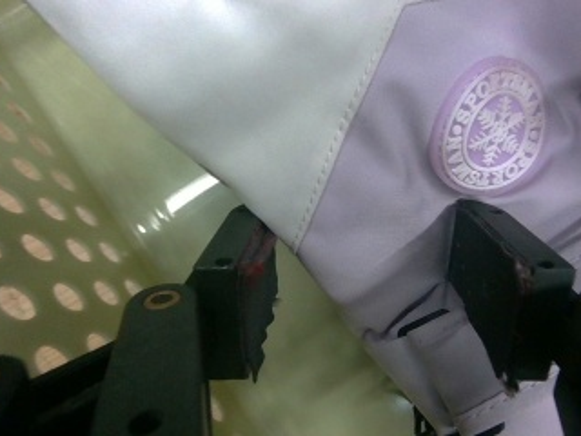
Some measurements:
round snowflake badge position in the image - 487,126
